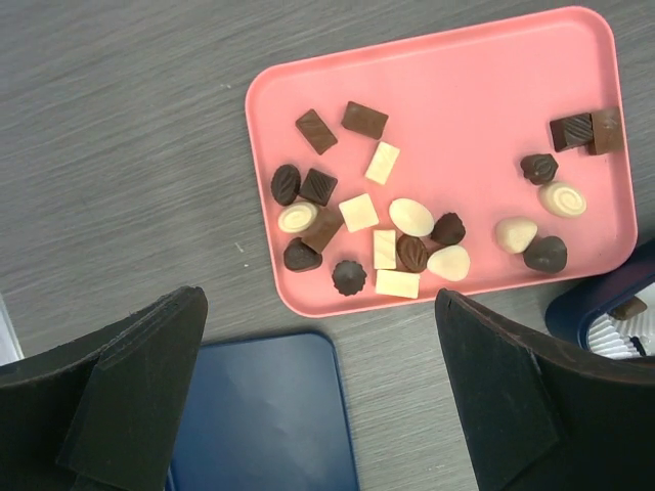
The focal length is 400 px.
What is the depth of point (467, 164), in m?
0.344
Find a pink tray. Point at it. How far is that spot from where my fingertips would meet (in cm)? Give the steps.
Where the fingertips would meet: at (319, 297), depth ≈ 14.9 cm
Pink tray: at (461, 113), depth ≈ 34.2 cm
Forward = object depth − fingertip depth = 34.2 − 14.9 = 19.3 cm
Right of the fingertips ≈ 11.7 cm
Down from the fingertips ≈ -13.3 cm
Distance = √(forward² + right² + down²) = √(19.3² + 11.7² + (-13.3)²) = 26.2 cm
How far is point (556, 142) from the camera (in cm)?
33.5
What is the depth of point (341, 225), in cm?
34.0
